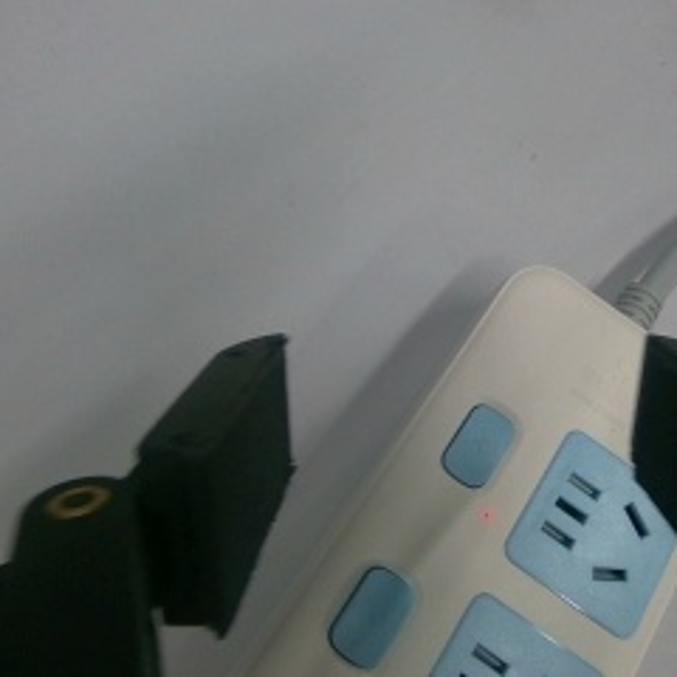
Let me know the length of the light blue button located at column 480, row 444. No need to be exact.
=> around 2 cm
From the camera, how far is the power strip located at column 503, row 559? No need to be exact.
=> around 13 cm
